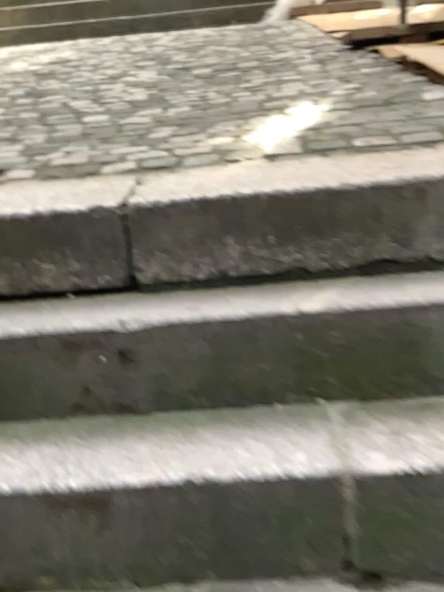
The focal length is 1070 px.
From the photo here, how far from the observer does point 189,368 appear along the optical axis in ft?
5.79

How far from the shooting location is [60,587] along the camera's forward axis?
1545 mm

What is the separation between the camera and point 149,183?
2.28 meters

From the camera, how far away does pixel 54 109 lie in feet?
11.4

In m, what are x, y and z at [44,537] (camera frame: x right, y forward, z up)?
(-0.25, 1.51, -0.35)

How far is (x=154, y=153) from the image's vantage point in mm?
2660

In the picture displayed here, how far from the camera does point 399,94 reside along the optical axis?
10.7ft

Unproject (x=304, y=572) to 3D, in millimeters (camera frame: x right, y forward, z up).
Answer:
(115, 1500, -389)

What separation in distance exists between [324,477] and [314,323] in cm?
31

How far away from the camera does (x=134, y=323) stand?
69.9 inches

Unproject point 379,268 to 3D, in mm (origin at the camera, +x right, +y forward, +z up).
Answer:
(284, 1975, 49)

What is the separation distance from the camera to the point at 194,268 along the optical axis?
198 centimetres

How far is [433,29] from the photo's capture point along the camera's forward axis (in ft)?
12.9
